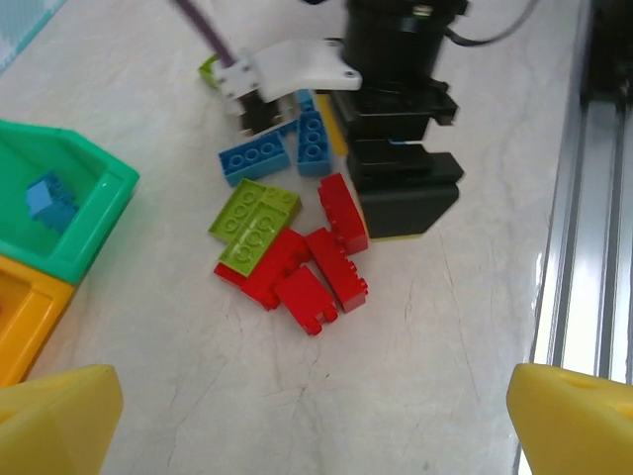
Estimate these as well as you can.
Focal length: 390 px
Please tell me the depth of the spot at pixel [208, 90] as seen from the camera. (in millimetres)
455

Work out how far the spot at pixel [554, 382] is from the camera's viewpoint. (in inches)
3.1

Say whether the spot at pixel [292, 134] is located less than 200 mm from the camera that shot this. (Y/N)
N

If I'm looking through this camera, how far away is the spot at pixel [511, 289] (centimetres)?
30.2

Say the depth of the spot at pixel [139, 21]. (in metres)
0.540

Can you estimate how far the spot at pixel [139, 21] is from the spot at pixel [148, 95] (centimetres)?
15.6

